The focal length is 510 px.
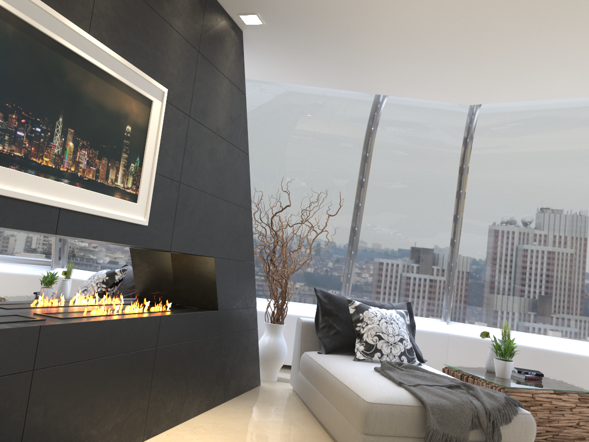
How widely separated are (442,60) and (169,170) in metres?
2.33

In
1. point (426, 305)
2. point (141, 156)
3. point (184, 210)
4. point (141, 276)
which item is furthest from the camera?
point (426, 305)

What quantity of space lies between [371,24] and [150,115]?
5.65 ft

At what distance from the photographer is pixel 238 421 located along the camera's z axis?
371 cm

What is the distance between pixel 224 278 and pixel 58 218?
1807 mm

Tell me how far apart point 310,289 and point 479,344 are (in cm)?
206

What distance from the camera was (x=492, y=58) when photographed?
3.88 meters

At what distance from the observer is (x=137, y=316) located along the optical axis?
9.74 ft

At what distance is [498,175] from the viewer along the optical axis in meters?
5.90

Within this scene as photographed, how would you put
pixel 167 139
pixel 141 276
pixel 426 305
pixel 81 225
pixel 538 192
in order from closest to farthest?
pixel 81 225, pixel 167 139, pixel 141 276, pixel 538 192, pixel 426 305

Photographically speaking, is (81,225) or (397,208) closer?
(81,225)

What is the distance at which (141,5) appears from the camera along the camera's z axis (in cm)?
272

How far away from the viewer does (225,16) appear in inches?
143

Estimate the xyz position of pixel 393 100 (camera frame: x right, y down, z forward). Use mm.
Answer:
(1100, -1344, 5690)

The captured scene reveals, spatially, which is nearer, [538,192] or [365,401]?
[365,401]

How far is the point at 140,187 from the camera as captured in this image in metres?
2.82

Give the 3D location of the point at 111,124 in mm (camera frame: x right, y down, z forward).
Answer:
(-918, -487, 2563)

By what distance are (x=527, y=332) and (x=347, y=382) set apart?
344 cm

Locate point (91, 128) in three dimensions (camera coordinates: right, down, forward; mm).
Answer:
(-966, -440, 2430)

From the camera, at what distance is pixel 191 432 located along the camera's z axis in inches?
132

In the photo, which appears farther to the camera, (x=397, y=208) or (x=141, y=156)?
(x=397, y=208)

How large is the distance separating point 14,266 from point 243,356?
92.0 inches

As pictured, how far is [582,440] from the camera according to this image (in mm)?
4221
